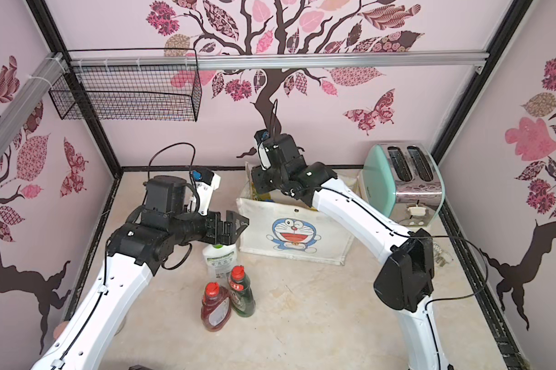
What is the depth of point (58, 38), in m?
0.877
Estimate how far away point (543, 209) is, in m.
0.793
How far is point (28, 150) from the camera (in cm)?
80.8
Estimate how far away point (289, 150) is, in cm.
67.9
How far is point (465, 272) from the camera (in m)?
0.971
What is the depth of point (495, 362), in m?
0.810
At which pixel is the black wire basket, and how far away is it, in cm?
(161, 84), 97.2 cm
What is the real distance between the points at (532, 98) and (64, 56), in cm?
122.4
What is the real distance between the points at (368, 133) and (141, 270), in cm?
97.4
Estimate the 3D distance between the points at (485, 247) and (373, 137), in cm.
50.2
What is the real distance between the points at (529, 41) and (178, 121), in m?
0.949
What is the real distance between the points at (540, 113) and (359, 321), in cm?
67.8
